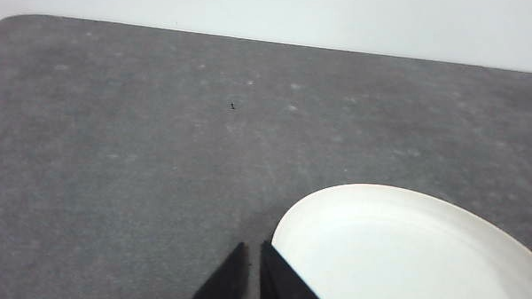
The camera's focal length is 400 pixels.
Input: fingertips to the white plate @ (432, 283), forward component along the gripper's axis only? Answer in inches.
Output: 5.3 in
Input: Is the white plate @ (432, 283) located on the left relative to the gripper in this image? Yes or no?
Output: no
